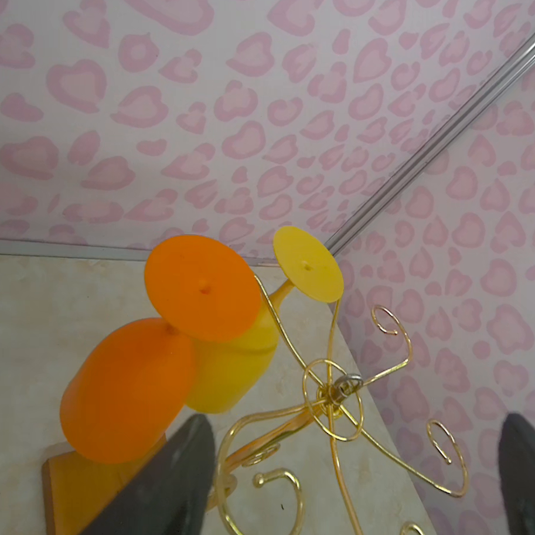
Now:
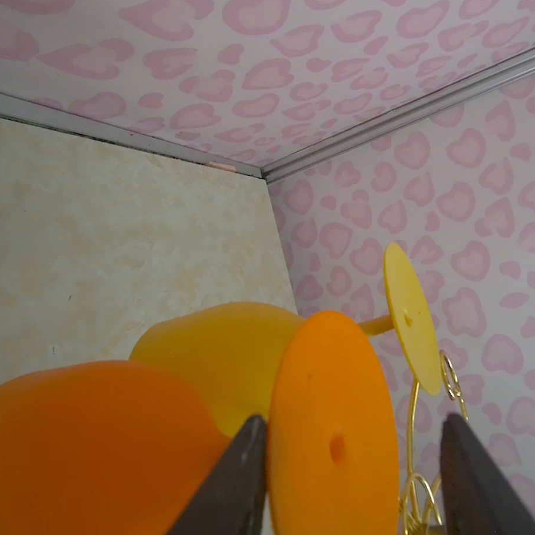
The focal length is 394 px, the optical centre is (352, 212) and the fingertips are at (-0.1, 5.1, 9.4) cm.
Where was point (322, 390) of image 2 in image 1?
[189, 264]
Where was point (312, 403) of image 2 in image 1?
[180, 265]
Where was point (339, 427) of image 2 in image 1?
[206, 281]
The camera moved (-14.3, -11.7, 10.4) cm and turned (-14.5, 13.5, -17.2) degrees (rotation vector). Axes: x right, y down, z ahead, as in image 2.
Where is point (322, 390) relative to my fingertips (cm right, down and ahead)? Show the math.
Same point in image 1: (189, 264)
Lens distortion: small
Without the rotation = (189, 264) rotated by (14.5, -13.5, 17.2) degrees = (69, 91)
Shift in y = 91 − 390 = -299 px
Pixels from centre = 91 − 212 = -121 px
Depth = (focal length × move down − pixels from centre × move ahead) ÷ shift = (394 × (-11.7) − (-121) × 10.4) ÷ (-299) = (-4609.8 − (-1258.4)) ÷ (-299) = -3351.4 ÷ (-299) = 11.2 cm
Right of the camera ≈ -0.8 cm
Down from the camera ≈ 4.7 cm
From the fingertips = (right, down, depth) − fingertips = (-0.8, 4.7, 11.2) − (-0.1, 5.1, 9.4) = (-0.7, -0.4, 1.8) cm
Is that point where the fingertips would close? no
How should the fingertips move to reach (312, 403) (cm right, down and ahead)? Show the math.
Same point in image 1: (180, 265)
Lens distortion: small
Without the rotation = (180, 265) rotated by (14.5, -13.5, 17.2) degrees = (57, 88)
Shift in y = 88 − 403 = -315 px
Pixels from centre = 88 − 212 = -124 px
Depth = (focal length × move down − pixels from centre × move ahead) ÷ shift = (394 × (-11.7) − (-124) × 10.4) ÷ (-315) = (-4609.8 − (-1289.6)) ÷ (-315) = -3320.2 ÷ (-315) = 10.5 cm
Right of the camera ≈ -1.1 cm
Down from the camera ≈ 4.8 cm
From the fingertips = (right, down, depth) − fingertips = (-1.1, 4.8, 10.5) − (-0.1, 5.1, 9.4) = (-1.0, -0.3, 1.1) cm
Is that point where the fingertips would close? maybe
